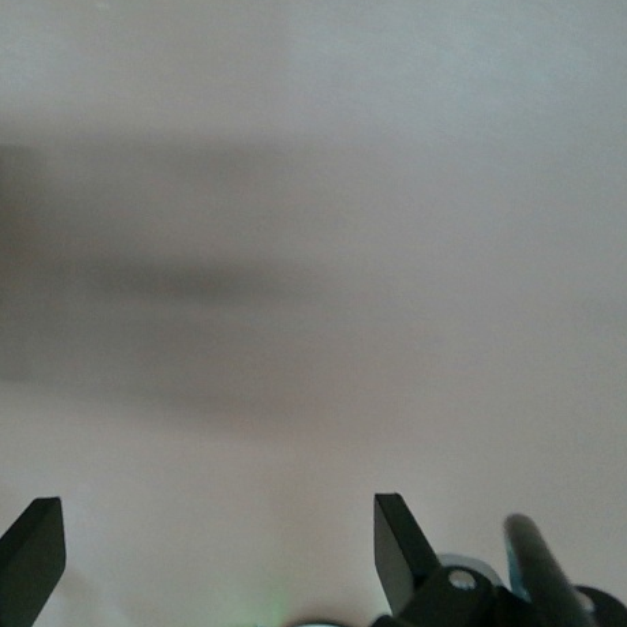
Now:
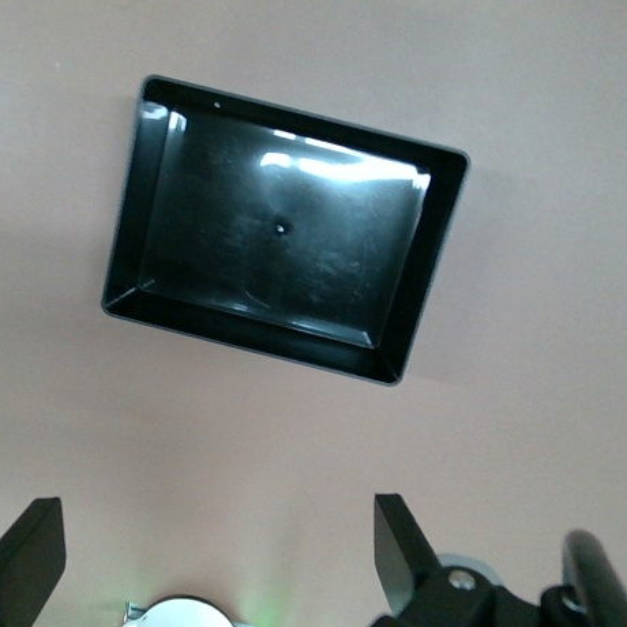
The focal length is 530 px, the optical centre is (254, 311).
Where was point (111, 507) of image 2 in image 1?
[230, 534]
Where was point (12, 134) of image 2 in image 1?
[59, 111]
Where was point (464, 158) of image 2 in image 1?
out of view
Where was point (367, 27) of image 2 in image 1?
out of view
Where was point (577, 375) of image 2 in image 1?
out of view
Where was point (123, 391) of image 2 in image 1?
[233, 413]
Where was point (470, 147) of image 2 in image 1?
out of view
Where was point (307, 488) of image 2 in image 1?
[465, 509]
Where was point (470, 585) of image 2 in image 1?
on the gripper
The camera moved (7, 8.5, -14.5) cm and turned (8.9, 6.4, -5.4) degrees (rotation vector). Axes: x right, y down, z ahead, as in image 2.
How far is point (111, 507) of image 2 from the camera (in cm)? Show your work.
Match in image 1: (230, 534)
Lens distortion: small
With the camera's turn undone = (230, 534) rotated by (-8.9, -6.4, 5.4) degrees = (138, 636)
Disparity in y = 636 - 507 = 129 px
Pixels from centre = 636 - 311 = 325 px
Depth = (focal length · move down - pixels from centre · move ahead) / disparity = (530 · 8.5 - 325 · (-14.5)) / 129 = (4505 - (-4712.5)) / 129 = 9217.5 / 129 = 71.5 cm
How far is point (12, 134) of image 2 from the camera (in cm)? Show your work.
Match in image 1: (59, 111)
Lens distortion: small
With the camera's turn undone = (59, 111) rotated by (-8.9, -6.4, 5.4) degrees = (16, 174)
Disparity in y = 174 - 134 = 40 px
Pixels from centre = 174 - 311 = -137 px
Depth = (focal length · move down - pixels from centre · move ahead) / disparity = (530 · 8.5 - (-137) · (-14.5)) / 40 = (4505 - 1986.5) / 40 = 2518.5 / 40 = 63.0 cm
